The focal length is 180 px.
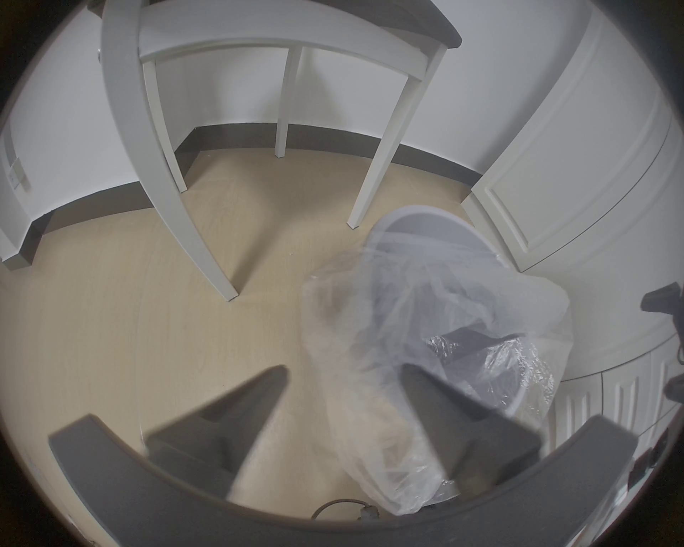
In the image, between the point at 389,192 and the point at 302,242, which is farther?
the point at 389,192

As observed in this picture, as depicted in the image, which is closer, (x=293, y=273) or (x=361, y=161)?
(x=293, y=273)

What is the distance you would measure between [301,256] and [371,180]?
21.9 centimetres

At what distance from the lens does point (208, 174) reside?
43.6cm

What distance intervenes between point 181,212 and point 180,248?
0.939 ft

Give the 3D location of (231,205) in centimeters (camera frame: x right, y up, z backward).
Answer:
(-27.9, 17.4, -40.8)

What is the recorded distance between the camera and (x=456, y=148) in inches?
25.94

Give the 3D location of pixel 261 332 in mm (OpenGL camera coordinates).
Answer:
(-143, -105, -306)

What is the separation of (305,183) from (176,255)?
390 mm

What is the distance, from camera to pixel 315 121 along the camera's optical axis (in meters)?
0.513

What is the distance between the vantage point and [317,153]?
23.73 inches

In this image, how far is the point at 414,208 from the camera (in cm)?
18.0

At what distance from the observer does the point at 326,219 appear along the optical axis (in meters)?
0.462

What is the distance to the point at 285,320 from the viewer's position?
326mm

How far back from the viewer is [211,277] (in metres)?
0.229

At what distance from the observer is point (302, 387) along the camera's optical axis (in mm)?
282

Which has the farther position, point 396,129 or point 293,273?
point 293,273

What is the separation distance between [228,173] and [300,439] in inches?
26.63

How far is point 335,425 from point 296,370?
119mm

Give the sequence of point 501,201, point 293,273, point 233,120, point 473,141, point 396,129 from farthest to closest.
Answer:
point 473,141 > point 501,201 > point 233,120 > point 293,273 > point 396,129

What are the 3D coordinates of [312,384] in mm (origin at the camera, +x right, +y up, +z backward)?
(-50, -192, -289)

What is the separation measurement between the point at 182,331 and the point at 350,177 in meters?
0.625

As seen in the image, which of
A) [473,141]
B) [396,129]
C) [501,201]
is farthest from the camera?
[473,141]
